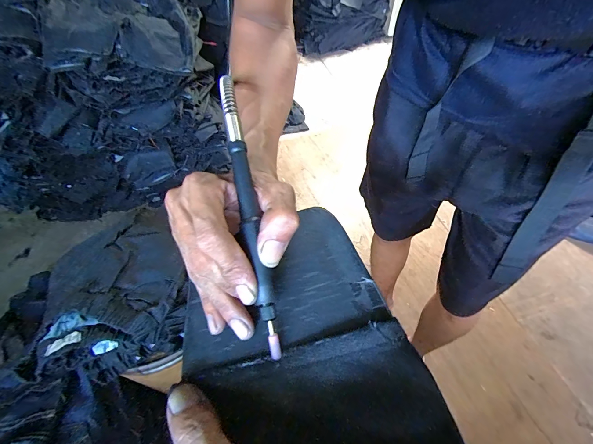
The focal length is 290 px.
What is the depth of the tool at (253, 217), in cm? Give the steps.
Edge pixels: (225, 75), (275, 360)
True size parallel to the image plane ≈ 21.4 cm
Size in pixels = sqrt((275 - 225)^2 + (360 - 75)^2) = 289 px
Depth = focal length * true size / size in pixels = 290 * 21.4 / 289 = 21.5 cm
